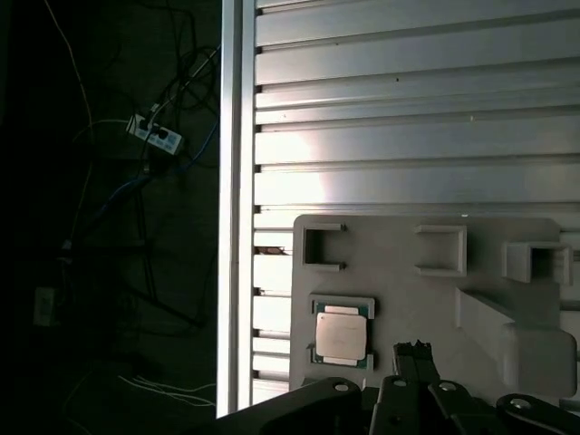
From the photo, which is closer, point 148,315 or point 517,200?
point 517,200

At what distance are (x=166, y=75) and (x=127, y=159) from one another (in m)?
0.346

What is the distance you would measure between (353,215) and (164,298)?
3.722ft

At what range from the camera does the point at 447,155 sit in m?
0.294

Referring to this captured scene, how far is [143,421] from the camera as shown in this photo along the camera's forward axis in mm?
1320

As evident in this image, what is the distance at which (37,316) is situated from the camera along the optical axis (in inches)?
57.44

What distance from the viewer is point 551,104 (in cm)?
27.1

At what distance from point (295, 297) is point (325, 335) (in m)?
0.043

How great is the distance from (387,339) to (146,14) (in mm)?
1528

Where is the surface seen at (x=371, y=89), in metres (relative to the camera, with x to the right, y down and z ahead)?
(0.073, -0.120, 0.317)

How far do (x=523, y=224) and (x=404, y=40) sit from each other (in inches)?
7.17

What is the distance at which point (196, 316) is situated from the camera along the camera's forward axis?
1.253m

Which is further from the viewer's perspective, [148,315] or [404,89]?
[148,315]

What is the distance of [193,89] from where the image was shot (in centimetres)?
128.7

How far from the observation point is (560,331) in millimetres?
158

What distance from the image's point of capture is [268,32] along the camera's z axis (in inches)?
13.71

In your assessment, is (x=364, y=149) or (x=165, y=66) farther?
(x=165, y=66)

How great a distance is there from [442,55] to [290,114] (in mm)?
139

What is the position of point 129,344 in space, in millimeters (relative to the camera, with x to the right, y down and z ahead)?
(-597, 451, 1337)

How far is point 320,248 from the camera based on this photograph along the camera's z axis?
325mm

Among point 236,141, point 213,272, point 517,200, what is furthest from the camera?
point 213,272

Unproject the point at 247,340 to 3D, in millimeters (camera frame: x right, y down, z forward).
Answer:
(-39, 112, 347)

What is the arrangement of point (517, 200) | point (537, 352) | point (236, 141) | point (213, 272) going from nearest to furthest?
point (537, 352) < point (517, 200) < point (236, 141) < point (213, 272)
